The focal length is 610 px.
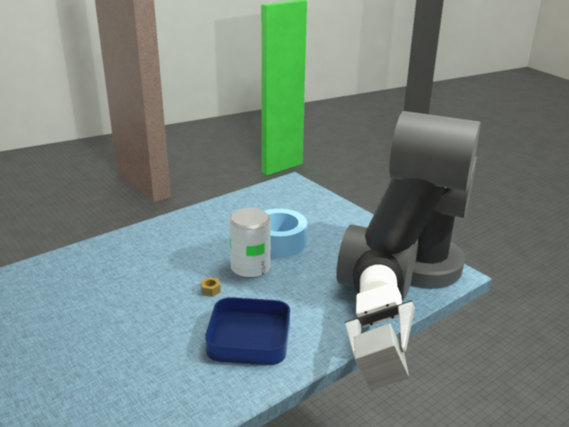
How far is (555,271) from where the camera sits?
2.306 m

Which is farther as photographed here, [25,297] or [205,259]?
[205,259]

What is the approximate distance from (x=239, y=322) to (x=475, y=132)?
47.5 cm

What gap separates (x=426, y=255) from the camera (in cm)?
110.0

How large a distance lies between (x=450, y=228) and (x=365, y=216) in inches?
10.66

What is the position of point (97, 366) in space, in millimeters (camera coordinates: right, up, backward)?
(-279, -228, -915)

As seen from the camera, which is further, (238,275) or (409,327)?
(238,275)

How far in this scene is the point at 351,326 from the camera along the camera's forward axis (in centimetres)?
90.5

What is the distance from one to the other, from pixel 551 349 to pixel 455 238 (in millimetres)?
678

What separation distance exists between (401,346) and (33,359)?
21.59 inches

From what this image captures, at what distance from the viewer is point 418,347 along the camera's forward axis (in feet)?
6.307

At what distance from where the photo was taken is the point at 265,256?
3.641ft

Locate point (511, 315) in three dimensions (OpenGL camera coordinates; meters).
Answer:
(0.766, -0.345, -2.070)

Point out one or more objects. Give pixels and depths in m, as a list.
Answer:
- nut (210, 287): 1.065 m
- block (380, 357): 0.786 m
- can (250, 242): 1.079 m

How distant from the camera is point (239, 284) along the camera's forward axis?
1.103 meters

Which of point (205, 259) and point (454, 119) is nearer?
point (454, 119)

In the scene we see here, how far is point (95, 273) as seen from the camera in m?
1.126

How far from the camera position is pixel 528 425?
65.10 inches
